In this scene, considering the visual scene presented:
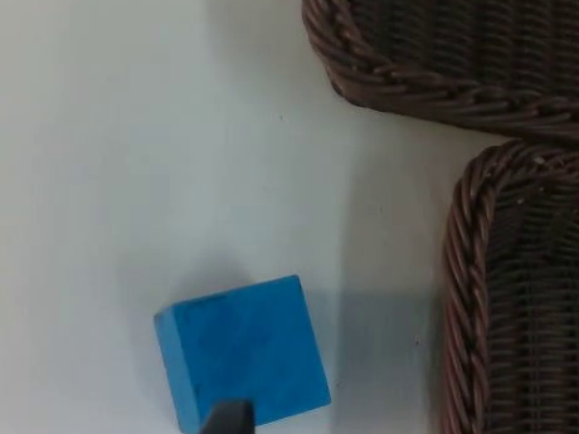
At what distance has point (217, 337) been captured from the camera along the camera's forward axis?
0.272m

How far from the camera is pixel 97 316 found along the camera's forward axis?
0.307 meters

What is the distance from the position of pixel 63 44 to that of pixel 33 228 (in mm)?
80

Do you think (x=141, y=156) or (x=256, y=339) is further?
(x=141, y=156)

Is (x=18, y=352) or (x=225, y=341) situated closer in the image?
(x=225, y=341)

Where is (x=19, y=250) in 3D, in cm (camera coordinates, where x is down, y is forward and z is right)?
(1.3, 30.3, -10.6)

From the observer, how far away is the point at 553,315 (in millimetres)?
357

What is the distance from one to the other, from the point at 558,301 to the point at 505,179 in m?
0.087

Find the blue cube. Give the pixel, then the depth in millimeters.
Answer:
(243, 352), 273 millimeters

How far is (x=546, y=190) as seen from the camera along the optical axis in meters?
0.329

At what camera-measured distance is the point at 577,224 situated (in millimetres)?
351

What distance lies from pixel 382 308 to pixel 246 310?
0.297ft

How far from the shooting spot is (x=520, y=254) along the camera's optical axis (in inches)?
14.10

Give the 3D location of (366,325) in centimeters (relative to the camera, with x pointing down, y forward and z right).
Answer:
(4.8, 34.3, 3.4)

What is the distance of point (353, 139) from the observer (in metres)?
0.362

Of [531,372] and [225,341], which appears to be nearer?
[225,341]

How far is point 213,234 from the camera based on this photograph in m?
0.330

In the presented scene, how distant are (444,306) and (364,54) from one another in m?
0.100
